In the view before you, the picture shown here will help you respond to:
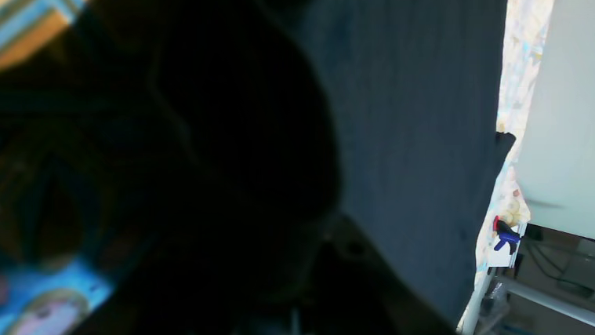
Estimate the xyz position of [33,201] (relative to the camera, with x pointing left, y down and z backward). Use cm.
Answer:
(5.3, 0.7, -8.2)

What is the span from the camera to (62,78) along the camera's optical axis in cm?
8.3

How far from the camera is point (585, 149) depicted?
81.6 cm

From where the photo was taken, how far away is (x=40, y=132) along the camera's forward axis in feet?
0.267

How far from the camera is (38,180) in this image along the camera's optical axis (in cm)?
8.2

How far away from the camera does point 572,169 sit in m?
0.857

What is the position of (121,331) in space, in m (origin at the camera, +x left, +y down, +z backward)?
(0.029, 0.027, -0.065)

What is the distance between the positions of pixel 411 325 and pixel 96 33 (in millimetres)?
80

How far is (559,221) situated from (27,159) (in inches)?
42.45

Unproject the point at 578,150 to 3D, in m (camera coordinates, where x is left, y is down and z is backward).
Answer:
(-0.524, -0.029, -0.826)

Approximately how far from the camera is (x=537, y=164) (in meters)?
0.895

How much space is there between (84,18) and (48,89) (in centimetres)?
1.6

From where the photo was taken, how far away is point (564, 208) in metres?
0.922

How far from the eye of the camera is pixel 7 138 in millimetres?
76

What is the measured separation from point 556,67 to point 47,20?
0.847 m

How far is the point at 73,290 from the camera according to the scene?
87 mm

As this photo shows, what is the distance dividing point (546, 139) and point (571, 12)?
24.5cm
